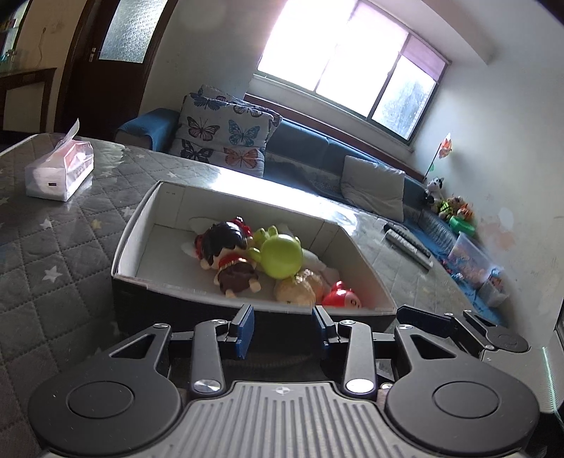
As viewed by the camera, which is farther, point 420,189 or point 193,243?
point 420,189

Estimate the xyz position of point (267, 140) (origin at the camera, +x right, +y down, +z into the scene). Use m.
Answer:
(-0.116, -0.749, 1.721)

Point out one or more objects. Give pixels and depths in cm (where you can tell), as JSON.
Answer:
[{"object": "white tissue pack", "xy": [60, 173]}, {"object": "grey quilted star-patterned table cover", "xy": [53, 247]}, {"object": "round lime-green plastic toy", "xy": [282, 255], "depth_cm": 27.9}, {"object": "small red toy", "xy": [340, 299], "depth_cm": 27.9}]

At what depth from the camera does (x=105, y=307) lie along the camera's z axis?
0.21m

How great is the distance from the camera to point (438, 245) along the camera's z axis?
6.490ft

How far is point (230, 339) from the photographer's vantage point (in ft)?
0.34

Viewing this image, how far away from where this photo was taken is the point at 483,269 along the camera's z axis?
59.21 inches

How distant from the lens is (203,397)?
5.8 cm

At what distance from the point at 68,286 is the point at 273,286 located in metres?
0.23

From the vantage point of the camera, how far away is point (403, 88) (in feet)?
8.04

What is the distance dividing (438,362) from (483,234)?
2399 millimetres

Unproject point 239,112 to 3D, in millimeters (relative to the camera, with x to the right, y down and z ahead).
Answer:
(-283, -853, 1482)

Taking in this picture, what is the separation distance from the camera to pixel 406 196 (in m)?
2.21

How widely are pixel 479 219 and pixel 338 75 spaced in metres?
2.02

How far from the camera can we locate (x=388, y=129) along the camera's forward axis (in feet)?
8.76

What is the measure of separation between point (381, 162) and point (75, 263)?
2393 mm

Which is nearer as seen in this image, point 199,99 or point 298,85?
point 199,99
